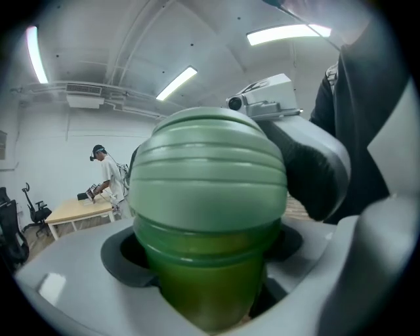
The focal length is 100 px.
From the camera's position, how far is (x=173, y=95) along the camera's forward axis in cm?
300.6

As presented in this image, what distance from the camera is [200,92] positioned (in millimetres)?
3074

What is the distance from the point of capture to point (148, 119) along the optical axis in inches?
116.22

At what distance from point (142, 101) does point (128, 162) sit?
198.0 centimetres

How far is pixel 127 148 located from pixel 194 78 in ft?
9.56

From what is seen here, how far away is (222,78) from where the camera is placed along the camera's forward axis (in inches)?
97.02

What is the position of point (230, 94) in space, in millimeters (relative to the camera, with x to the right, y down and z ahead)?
(879, -2753, 3263)

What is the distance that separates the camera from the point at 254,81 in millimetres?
2489

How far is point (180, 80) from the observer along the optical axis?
4.930 ft

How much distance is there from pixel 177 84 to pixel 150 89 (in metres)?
1.68

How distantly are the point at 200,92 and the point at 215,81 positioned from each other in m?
0.76

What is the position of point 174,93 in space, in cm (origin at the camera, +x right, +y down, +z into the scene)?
(-118.2, -255.1, 293.5)

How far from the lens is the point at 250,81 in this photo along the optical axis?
2.52 m

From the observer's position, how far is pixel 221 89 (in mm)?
2983
